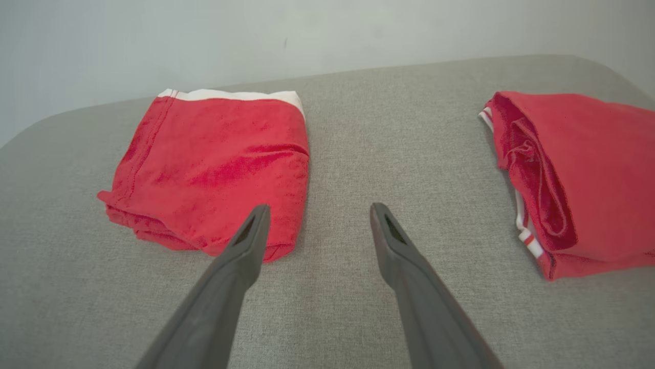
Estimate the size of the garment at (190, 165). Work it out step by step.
True size ~ 16.1 cm
Edge pixels: (122, 157), (307, 180)
Apparent size = sqrt((307 - 122)**2 + (180 - 157)**2) = 186 px
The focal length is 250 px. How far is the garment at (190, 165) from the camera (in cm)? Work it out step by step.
Depth = focal length * true size / apparent size = 250 * 16.1 / 186 = 21.6 cm
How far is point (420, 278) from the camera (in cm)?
7.3
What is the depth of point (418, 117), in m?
0.273
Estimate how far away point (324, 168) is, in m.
0.243
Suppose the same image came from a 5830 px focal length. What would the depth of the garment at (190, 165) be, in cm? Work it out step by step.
Depth = focal length * true size / apparent size = 5830 * 16.1 / 186 = 504.6 cm
